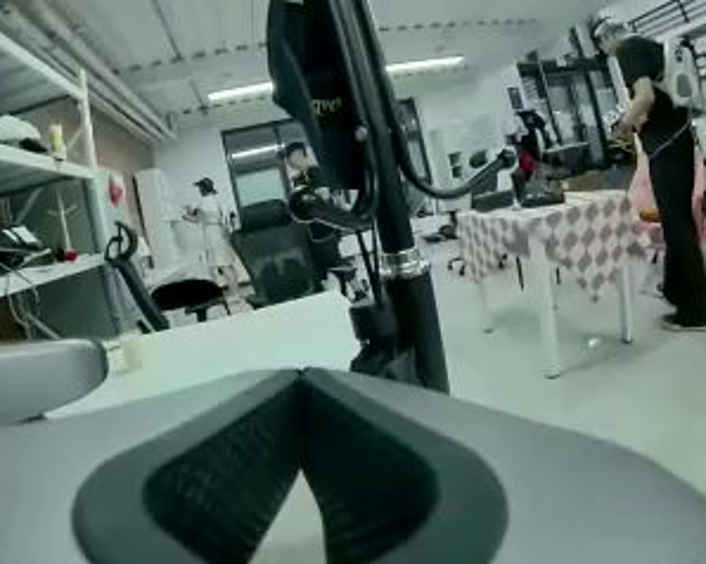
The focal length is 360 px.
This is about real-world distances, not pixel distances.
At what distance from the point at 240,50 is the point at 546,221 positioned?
135.20 inches

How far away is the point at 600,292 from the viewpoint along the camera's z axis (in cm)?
155.7

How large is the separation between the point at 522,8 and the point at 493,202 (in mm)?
3357

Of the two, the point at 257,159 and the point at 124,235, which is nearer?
the point at 124,235

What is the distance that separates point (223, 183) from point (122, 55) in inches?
72.89

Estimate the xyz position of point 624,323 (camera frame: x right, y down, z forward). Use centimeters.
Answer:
(136.9, 26.3, 165.1)

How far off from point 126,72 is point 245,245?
266.4 centimetres

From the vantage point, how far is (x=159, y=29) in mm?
2351

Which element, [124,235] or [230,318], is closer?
[230,318]

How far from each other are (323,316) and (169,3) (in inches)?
111.42

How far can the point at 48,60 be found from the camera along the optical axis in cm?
161.8

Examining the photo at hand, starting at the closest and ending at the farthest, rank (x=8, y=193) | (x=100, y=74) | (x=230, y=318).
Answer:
1. (x=230, y=318)
2. (x=8, y=193)
3. (x=100, y=74)

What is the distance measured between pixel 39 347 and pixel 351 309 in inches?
9.30

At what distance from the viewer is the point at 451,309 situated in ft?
9.09

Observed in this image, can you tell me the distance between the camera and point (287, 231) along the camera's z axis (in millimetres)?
2260

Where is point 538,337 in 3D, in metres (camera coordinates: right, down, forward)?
(1.068, 0.348, 2.018)

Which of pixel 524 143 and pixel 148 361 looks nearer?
pixel 148 361

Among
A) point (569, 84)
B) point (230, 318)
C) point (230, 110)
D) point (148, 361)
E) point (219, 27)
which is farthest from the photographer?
point (569, 84)

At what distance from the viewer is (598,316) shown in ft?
6.59

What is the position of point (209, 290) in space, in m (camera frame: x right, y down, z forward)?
(-0.813, 0.067, 1.964)

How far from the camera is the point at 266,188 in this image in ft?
13.45

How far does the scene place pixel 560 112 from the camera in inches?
181.28

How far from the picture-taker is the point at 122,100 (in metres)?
2.91
